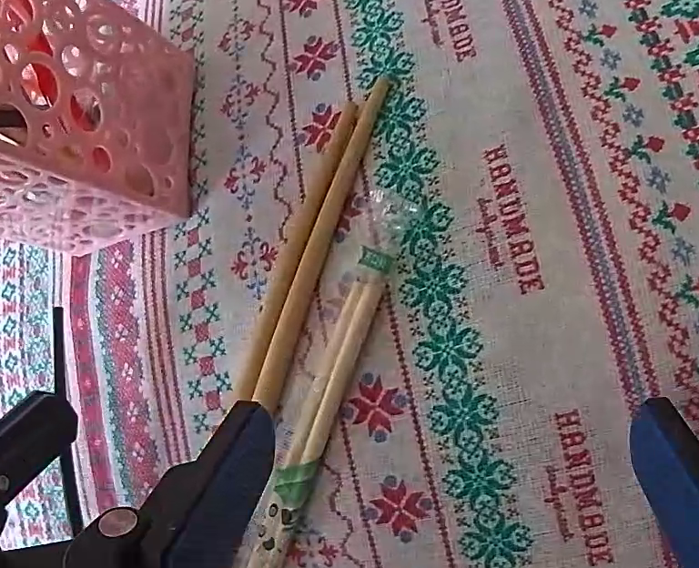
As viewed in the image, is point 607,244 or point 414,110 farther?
point 414,110

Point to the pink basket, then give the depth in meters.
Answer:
(43, 130), 0.135 meters

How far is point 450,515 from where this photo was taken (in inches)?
5.26

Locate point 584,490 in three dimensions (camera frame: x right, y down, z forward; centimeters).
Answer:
(5.4, 5.0, 11.9)

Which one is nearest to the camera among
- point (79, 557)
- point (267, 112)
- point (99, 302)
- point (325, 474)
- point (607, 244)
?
point (79, 557)

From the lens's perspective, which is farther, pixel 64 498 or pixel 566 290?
pixel 64 498

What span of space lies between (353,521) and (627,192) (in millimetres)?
113

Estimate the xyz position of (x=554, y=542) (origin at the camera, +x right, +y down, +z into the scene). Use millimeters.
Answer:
(47, 64, 120)

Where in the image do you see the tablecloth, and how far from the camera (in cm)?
(634, 76), 12.6 cm

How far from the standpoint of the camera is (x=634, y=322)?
11.9cm

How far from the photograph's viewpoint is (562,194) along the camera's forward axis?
132 millimetres

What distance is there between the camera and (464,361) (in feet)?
0.452

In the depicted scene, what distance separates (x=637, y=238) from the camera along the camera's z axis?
0.120m

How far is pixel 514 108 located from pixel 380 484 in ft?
0.352

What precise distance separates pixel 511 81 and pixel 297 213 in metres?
0.074

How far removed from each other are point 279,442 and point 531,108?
0.118 m

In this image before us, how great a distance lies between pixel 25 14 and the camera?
4.98 inches

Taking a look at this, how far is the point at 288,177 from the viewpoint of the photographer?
0.564 ft

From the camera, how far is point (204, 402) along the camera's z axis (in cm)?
17.5
